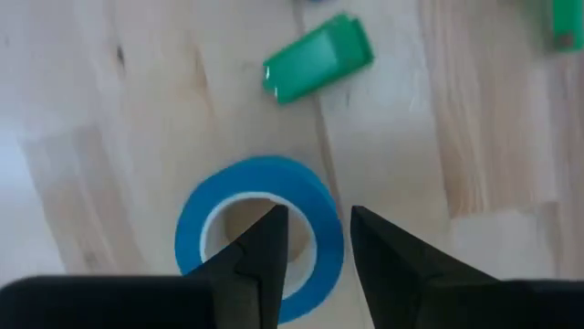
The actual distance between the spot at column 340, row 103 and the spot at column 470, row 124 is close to 5.3 centimetres.
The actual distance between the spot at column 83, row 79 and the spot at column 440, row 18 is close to 14.9 centimetres.
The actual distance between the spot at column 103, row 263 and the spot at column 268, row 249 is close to 11.2 centimetres.
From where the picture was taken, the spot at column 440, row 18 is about 11.4 centimetres away.
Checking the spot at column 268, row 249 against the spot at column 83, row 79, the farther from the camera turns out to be the spot at column 83, row 79.
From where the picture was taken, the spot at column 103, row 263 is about 14.0 centimetres away.
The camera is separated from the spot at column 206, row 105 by 12.5 centimetres.
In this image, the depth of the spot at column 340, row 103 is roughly 12.1 centimetres.
